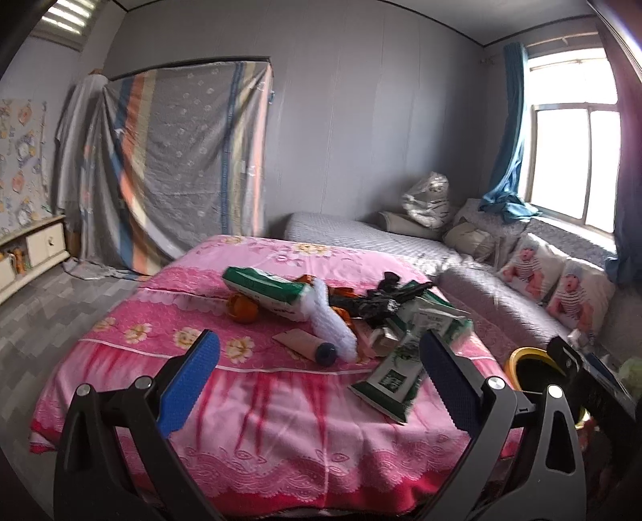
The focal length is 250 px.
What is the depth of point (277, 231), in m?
2.025
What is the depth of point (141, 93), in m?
1.106
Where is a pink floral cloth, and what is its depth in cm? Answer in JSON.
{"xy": [248, 404], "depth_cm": 22.4}
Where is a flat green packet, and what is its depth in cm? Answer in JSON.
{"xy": [395, 378], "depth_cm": 25.6}
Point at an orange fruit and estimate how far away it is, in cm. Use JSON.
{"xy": [242, 309], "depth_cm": 37.3}
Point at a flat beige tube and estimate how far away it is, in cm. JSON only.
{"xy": [305, 344], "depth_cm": 32.0}
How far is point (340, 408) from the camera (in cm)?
23.6
